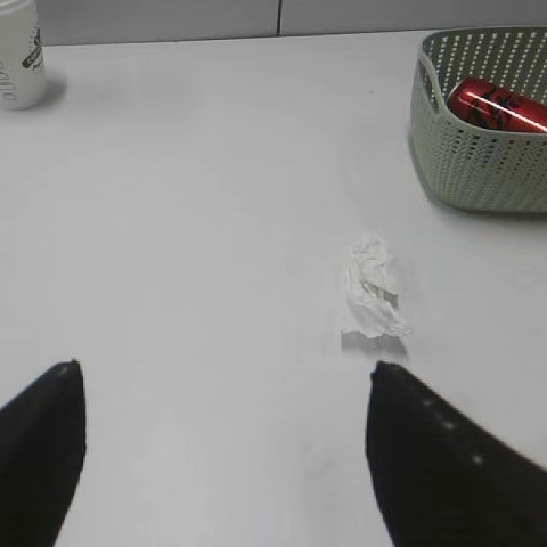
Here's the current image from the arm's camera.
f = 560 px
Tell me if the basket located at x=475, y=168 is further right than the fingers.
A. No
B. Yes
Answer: B
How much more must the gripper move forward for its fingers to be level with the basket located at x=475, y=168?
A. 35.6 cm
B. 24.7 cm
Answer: A
